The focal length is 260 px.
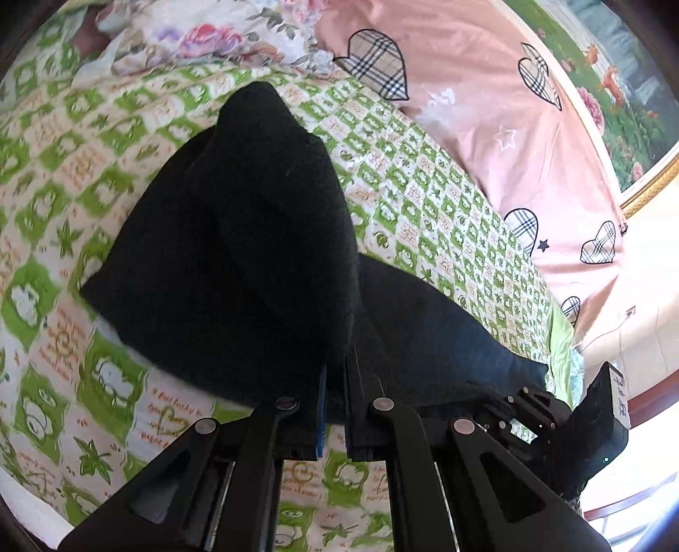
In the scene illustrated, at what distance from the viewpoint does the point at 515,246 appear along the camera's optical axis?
0.558 m

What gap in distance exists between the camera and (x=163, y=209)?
0.422 feet

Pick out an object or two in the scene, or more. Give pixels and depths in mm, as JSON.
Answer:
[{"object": "green-and-white checked bed sheet", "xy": [446, 204], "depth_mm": 433}]

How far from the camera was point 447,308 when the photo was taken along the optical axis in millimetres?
249

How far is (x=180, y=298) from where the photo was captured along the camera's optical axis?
0.123m

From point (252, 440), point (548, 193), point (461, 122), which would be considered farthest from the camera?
point (548, 193)

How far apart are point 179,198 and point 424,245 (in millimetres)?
308

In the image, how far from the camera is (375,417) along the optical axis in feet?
0.242

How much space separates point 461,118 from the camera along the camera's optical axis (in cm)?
41.9

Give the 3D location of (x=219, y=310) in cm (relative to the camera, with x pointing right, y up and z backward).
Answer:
(-6.3, -1.4, -13.3)

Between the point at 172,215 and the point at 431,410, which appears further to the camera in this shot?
the point at 431,410

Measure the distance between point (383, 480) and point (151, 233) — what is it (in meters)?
0.234

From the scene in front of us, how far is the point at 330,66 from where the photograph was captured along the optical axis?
0.385 meters

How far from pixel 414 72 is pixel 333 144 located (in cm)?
29.7

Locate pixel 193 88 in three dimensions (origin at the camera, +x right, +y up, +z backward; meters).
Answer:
(-0.152, 0.212, -0.191)

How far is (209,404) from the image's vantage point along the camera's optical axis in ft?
0.400

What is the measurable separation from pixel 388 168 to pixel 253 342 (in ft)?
1.102

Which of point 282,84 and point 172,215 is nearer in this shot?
point 172,215
